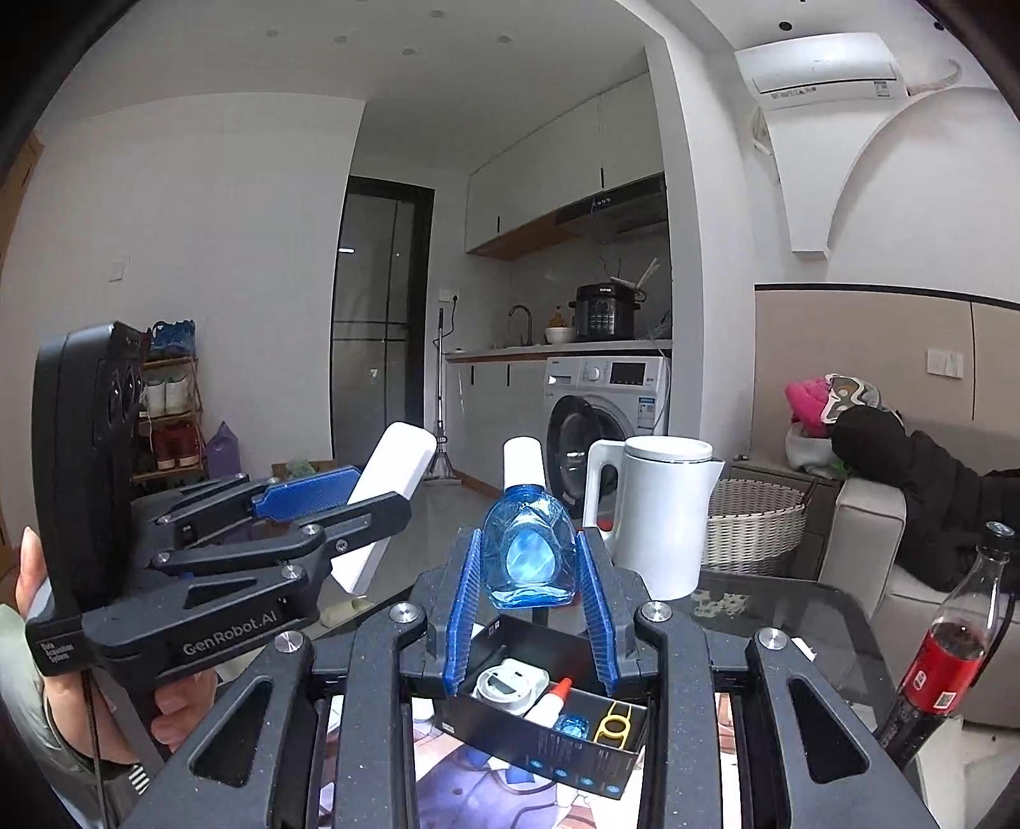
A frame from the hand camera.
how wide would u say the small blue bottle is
2.7 centimetres

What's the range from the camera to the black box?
20.1 centimetres

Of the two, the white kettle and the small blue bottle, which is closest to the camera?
The small blue bottle

